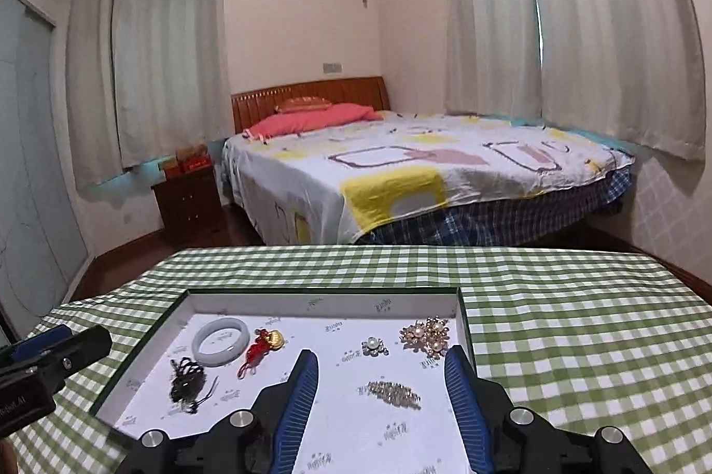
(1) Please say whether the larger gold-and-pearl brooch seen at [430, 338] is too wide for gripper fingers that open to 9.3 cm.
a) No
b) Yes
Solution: a)
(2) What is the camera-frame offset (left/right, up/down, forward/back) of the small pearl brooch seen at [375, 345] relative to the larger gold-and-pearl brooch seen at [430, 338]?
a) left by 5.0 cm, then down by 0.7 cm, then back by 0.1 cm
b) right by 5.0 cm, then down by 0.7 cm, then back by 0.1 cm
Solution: a)
